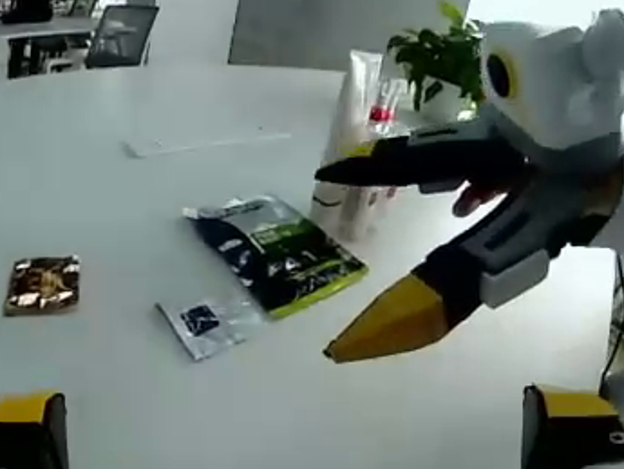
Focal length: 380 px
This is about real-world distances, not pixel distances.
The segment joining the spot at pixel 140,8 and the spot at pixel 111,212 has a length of 2.022 m.
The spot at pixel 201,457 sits 0.182 m from the camera.
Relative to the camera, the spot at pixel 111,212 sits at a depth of 0.346 m.
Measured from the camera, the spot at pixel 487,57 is 0.159 m away.
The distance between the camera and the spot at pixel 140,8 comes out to 1.730 m.
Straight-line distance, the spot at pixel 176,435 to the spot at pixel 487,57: 0.262 m.
